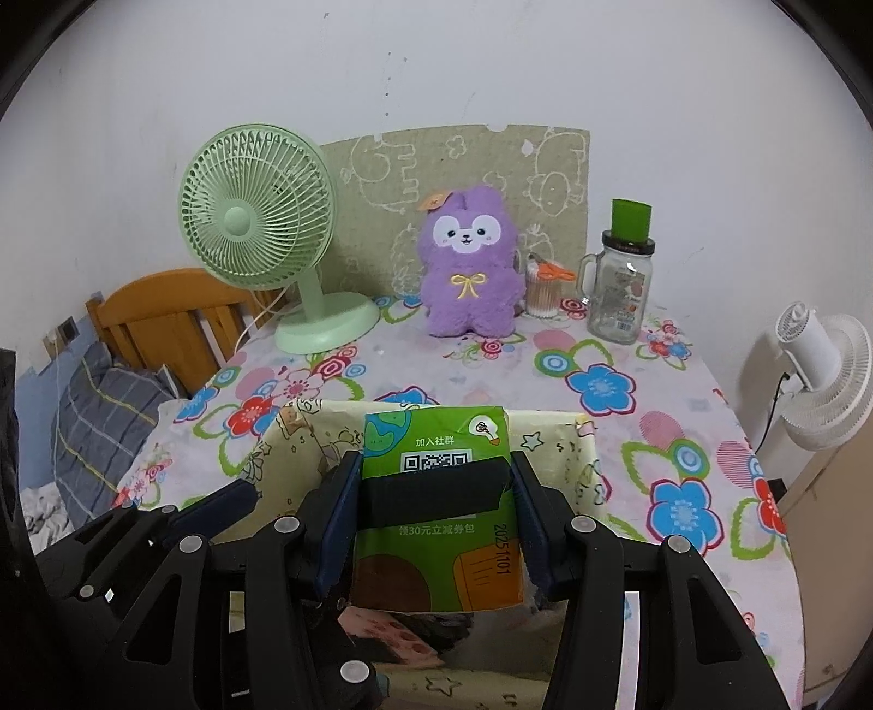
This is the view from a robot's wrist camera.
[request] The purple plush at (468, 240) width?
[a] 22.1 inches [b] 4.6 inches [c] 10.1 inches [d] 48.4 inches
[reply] b
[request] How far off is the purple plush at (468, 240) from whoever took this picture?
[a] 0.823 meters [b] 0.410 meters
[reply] b
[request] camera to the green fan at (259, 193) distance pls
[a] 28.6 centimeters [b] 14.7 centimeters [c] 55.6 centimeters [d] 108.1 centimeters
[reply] a
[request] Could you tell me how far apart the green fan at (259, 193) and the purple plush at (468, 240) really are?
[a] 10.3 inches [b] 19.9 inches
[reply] a
